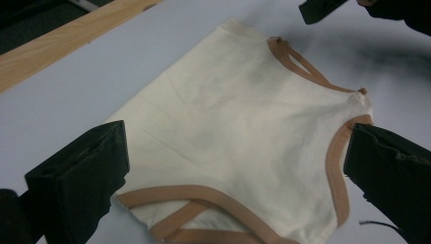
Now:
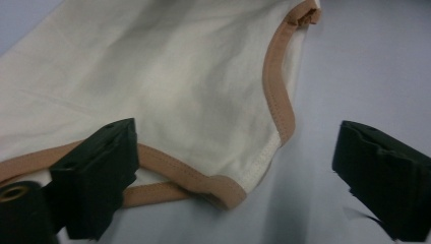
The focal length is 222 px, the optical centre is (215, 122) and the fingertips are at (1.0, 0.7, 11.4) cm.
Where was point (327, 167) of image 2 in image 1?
out of view
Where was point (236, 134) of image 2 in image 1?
[303, 209]
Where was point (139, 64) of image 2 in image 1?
[231, 130]
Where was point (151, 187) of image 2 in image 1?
[237, 234]
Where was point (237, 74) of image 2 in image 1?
[307, 161]
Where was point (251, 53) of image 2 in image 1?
[318, 145]
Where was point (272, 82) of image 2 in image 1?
[335, 177]
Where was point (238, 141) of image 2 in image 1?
[304, 215]
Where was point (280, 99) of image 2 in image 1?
[341, 192]
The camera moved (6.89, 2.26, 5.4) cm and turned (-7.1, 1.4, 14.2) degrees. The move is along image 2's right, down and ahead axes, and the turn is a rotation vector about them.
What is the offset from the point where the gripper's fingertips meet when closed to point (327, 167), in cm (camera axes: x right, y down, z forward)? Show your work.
Same point in image 1: out of view, so can't triangulate
Depth by eye: about 12.4 cm
Right of the camera = (x - centre x) * depth / focal length = (327 - 215) * 12.4 / 222 = 6.3 cm
Down from the camera = (y - centre y) * depth / focal length = (167 - 122) * 12.4 / 222 = 2.5 cm
From the fingertips = (right, down, depth) - fingertips = (6.3, 2.5, 12.4) - (1.0, 0.7, 11.4) = (5.3, 1.8, 1.0) cm
Between the fingers? no
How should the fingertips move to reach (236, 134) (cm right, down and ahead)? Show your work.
Same point in image 1: (303, 209)
Lens distortion: small
Corrected for the turn = (303, 209) rotated by (7.1, -1.4, -14.2) degrees = (309, 156)
Parallax in x = 309 - 236 = 73 px
Pixels from centre = 309 - 215 = 94 px
Depth = (focal length * move right - pixels from centre * move ahead) / parallax = (222 * 6.89 - 94 * 5.4) / 73 = (1529.58 - 507.6) / 73 = 1021.98 / 73 = 14.0 cm
Right of the camera = (x - centre x) * depth / focal length = (236 - 215) * 14.0 / 222 = 1.3 cm
Down from the camera = (y - centre y) * depth / focal length = (134 - 122) * 14.0 / 222 = 0.8 cm
From the fingertips = (right, down, depth) - fingertips = (1.3, 0.8, 14.0) - (1.0, 0.7, 11.4) = (0.3, 0.1, 2.6) cm
Between the fingers? no
